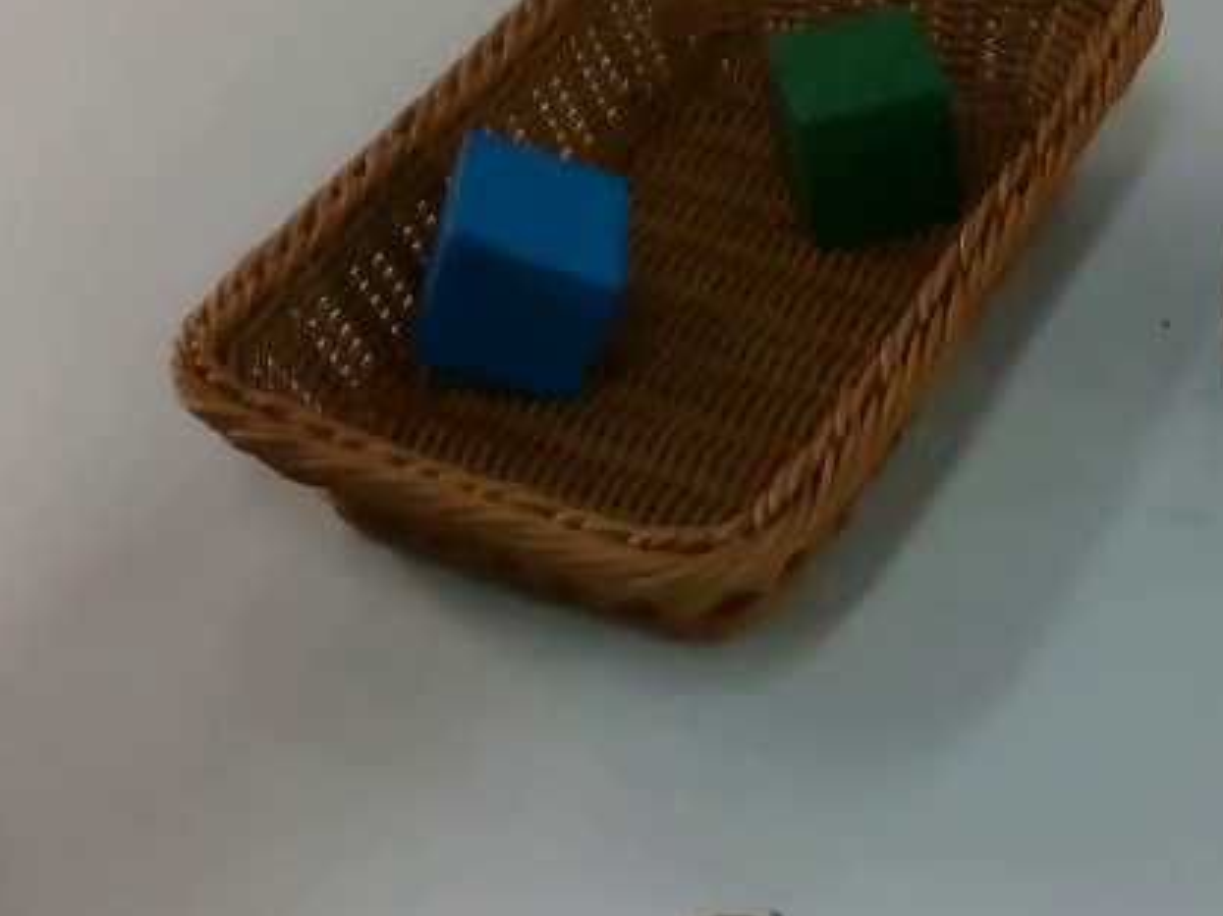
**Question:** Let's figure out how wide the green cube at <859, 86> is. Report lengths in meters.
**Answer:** Somewhere near 0.055m.

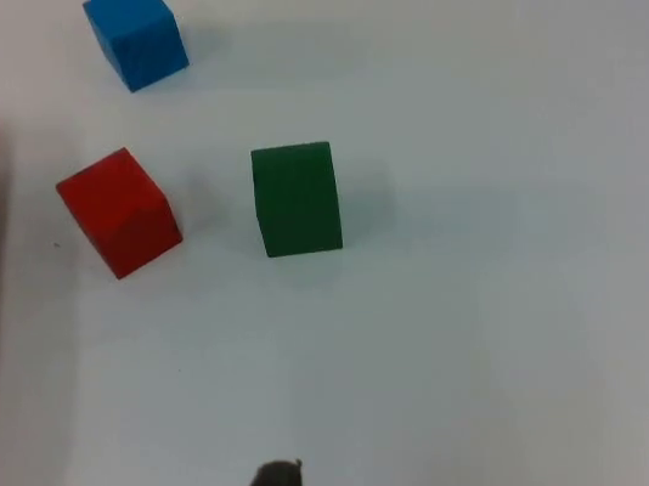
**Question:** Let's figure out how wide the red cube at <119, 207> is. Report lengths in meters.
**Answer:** Somewhere near 0.050m.

